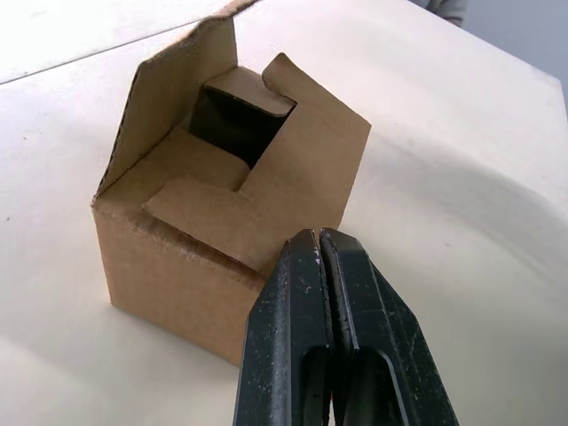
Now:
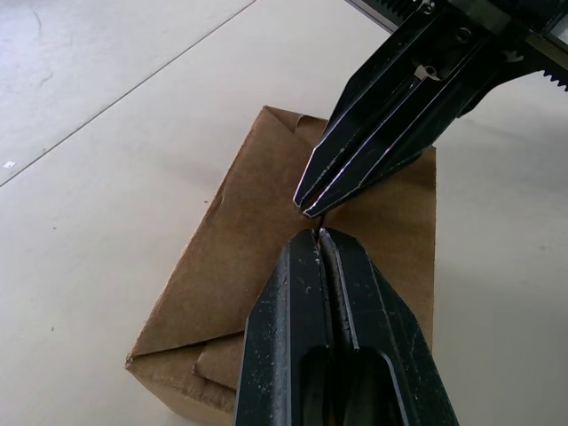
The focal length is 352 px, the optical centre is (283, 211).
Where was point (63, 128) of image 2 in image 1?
[52, 60]
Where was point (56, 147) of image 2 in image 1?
[42, 74]
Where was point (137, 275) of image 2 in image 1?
hidden
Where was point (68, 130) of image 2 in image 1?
[57, 63]
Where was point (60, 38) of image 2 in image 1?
out of view
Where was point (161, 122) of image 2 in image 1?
hidden
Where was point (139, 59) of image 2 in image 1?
[136, 22]
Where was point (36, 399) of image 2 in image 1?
out of view
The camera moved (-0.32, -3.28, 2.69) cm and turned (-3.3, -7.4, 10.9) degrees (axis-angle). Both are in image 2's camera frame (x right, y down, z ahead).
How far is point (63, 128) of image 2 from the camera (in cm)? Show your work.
In image 1: (52, 60)
Lens distortion: small
With the camera's turn undone = (52, 60) rotated by (3.3, 7.4, -10.9) degrees = (84, 88)
Shift in y = 88 − 128 = -40 px
Pixels from centre = 88 − 211 = -123 px
Depth = (focal length × move down − pixels from centre × move ahead) / shift = (352 × (-3.28) − (-123) × 2.69) / (-40) = (-1154.56 − (-330.87)) / (-40) = -823.69 / (-40) = 20.6 cm
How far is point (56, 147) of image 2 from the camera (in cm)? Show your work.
In image 1: (42, 74)
Lens distortion: small
With the camera's turn undone = (42, 74) rotated by (3.3, 7.4, -10.9) degrees = (78, 104)
Shift in y = 104 − 147 = -43 px
Pixels from centre = 104 − 211 = -107 px
Depth = (focal length × move down − pixels from centre × move ahead) / shift = (352 × (-3.28) − (-107) × 2.69) / (-43) = (-1154.56 − (-287.83)) / (-43) = -866.73 / (-43) = 20.2 cm
